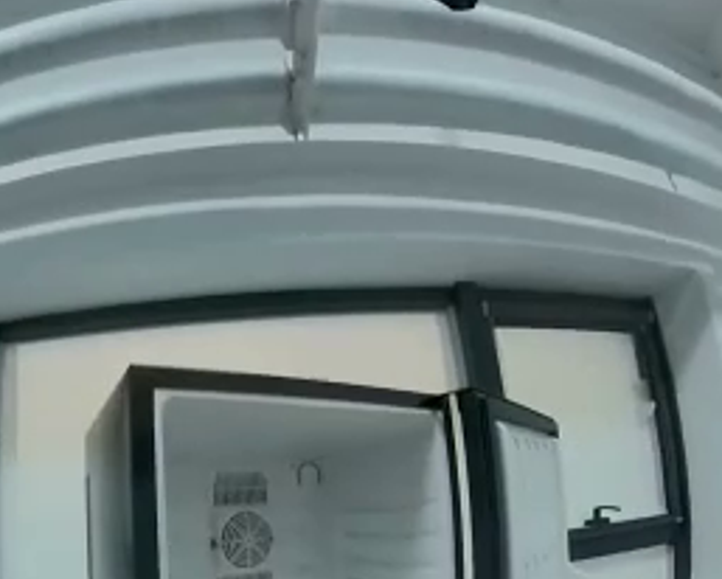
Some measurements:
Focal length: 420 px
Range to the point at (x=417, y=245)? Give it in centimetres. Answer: 134
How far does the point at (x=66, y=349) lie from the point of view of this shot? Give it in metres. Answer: 1.17
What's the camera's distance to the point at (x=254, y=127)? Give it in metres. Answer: 1.08
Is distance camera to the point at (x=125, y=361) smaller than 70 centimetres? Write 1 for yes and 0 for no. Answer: 0
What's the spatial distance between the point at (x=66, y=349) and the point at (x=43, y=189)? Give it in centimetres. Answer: 52
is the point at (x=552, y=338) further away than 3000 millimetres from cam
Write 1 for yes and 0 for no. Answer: 0
